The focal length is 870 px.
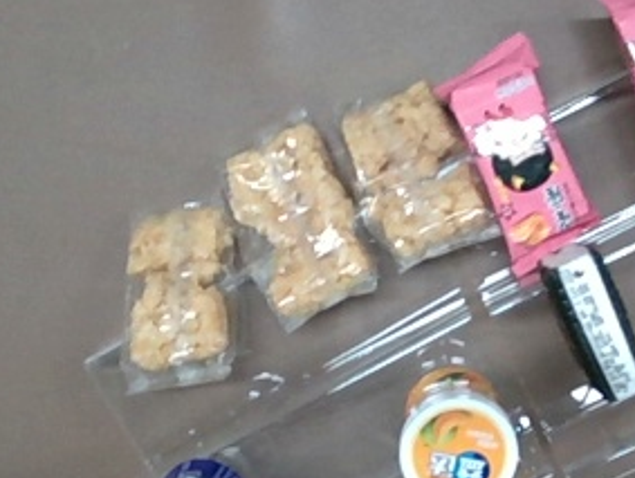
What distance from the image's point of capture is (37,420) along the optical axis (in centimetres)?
59.0

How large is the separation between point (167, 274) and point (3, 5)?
20.0 centimetres

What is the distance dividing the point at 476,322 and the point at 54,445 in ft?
0.965

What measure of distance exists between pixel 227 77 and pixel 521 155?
7.72 inches

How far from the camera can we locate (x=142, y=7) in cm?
57.3

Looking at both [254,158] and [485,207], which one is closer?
[485,207]

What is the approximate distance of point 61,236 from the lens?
585 millimetres

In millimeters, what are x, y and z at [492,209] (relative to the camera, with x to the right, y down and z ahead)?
(100, -16, 493)

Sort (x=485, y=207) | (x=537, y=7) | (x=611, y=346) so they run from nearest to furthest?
(x=611, y=346) → (x=485, y=207) → (x=537, y=7)

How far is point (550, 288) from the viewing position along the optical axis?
41.7 cm

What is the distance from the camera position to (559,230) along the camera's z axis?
484 mm

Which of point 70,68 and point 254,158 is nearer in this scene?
point 254,158

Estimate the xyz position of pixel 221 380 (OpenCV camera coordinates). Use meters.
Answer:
(-0.063, 0.094, 0.572)

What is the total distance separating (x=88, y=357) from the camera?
584 mm

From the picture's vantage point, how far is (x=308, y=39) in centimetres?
56.0

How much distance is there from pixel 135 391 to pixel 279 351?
0.312 ft

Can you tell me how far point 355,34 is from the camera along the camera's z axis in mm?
556

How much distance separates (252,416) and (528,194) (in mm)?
232

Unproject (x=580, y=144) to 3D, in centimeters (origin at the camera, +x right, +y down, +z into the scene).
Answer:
(16.4, -5.9, 53.8)

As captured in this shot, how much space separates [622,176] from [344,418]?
236 millimetres

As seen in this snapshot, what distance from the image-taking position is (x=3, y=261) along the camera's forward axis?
59.0cm

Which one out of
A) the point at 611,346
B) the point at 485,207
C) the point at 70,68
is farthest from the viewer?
the point at 70,68
